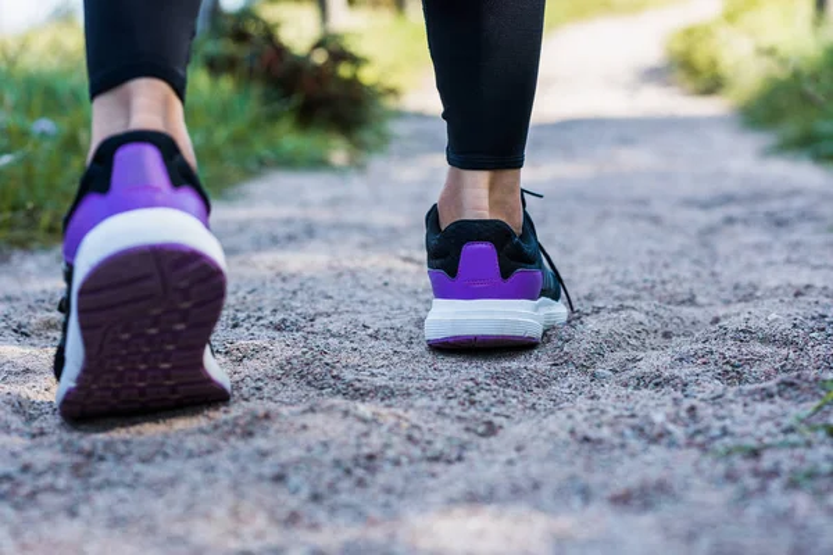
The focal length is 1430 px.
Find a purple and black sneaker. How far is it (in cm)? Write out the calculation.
Position in the image: (140, 285)
Edges: (135, 410), (146, 132)
Apparent size = √((146 − 135)² + (410 − 132)²) = 278 px
Actual size ≈ 18.1 cm
Distance from the camera = focal length × actual size ÷ apparent size = 1430 × 18.1 ÷ 278 = 93.1 cm
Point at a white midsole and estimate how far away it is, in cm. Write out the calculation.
Position in the image: (125, 240)
Edges: (57, 401), (179, 210)
Apparent size = √((179 − 57)² + (401 − 210)²) = 227 px
Actual size ≈ 14.5 cm
Distance from the camera = focal length × actual size ÷ apparent size = 1430 × 14.5 ÷ 227 = 91.3 cm
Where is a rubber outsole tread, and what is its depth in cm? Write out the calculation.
Position in the image: (146, 333)
Edges: (108, 415), (186, 247)
Apparent size = √((186 − 108)² + (415 − 247)²) = 185 px
Actual size ≈ 12.0 cm
Distance from the camera = focal length × actual size ÷ apparent size = 1430 × 12.0 ÷ 185 = 92.8 cm
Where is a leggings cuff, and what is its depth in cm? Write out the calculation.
Position in the image: (135, 74)
Edges: (90, 78), (183, 75)
Apparent size = √((183 − 90)² + (78 − 75)²) = 93 px
Actual size ≈ 6.1 cm
Distance from the camera = focal length × actual size ÷ apparent size = 1430 × 6.1 ÷ 93 = 93.8 cm
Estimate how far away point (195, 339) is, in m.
0.94
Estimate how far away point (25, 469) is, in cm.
91.7
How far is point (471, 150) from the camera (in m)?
1.14
